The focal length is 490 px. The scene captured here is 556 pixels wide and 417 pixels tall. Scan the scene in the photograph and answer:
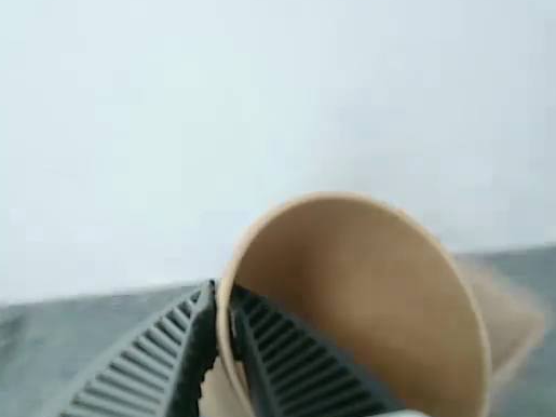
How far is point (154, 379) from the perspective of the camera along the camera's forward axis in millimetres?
90

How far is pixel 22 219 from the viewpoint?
19.83 inches

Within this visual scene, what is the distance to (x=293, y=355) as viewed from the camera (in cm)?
10.2

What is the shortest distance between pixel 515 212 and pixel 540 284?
0.077m

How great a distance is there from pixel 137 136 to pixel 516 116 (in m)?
0.343

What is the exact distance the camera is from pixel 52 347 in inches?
18.85

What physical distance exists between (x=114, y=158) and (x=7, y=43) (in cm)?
12.8

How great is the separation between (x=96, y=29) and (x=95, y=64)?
29mm

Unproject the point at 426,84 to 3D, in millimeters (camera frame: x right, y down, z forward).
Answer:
(127, -106, 422)

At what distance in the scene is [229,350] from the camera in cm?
12.0

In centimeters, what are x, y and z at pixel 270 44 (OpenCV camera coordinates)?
(-0.6, -13.2, 39.5)

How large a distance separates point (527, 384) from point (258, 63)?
360 millimetres

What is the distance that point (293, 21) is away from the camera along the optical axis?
38.3 centimetres

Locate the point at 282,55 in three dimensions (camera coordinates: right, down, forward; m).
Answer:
(0.003, -0.126, 0.401)

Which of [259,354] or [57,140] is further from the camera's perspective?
[57,140]

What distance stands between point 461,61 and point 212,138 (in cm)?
22.3

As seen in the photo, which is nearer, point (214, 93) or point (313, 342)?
point (313, 342)

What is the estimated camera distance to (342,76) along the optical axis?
0.414 m

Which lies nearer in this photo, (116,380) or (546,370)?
(116,380)

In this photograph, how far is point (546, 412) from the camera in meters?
0.414

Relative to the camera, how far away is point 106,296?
20.62 inches
